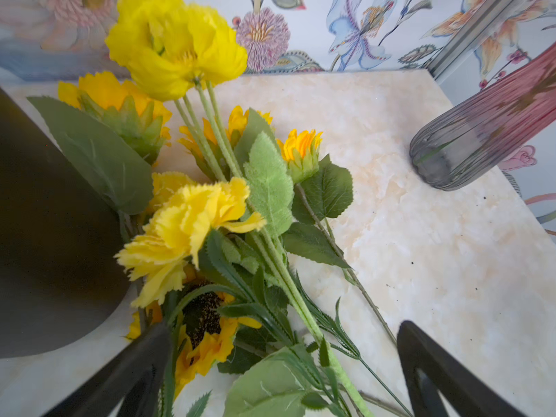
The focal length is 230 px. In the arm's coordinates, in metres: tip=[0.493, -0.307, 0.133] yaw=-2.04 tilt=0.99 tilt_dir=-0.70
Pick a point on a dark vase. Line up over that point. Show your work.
Dark vase: at (27, 217)
Spot straight below the gripper: (237, 334)
Error right in the picture: about -0.097 m
Error up in the picture: about 0.034 m
Picture right, in the arm's axes = (cos(yaw), sin(yaw)) = (cos(-2.04), sin(-2.04)) = (-0.452, -0.892)
Picture up, in the arm's axes = (-sin(yaw), cos(yaw)) = (0.892, -0.452)
Move = error right * picture right + error up * picture up = -0.097 * (-0.452, -0.892) + 0.034 * (0.892, -0.452) = (0.074, 0.071) m
New position = tip + move = (0.493, -0.307) + (0.074, 0.071) = (0.567, -0.236) m
Distance to move = sqrt(0.074^2 + 0.071^2) = 0.103 m
Lined up to begin with (within 0.02 m)? 0.103 >= 0.02, so no
